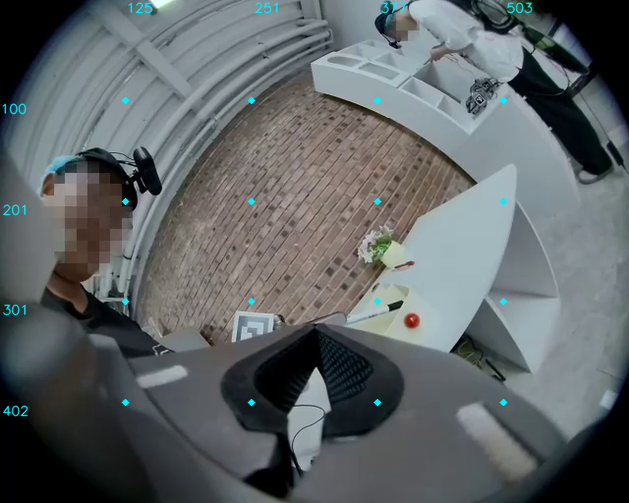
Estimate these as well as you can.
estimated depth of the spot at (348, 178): 81.4 centimetres
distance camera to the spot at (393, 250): 61.2 centimetres
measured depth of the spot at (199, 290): 90.4 centimetres
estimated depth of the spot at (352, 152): 82.3 centimetres
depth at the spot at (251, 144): 93.1 centimetres
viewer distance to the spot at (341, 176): 82.1 centimetres
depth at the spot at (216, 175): 95.4 centimetres
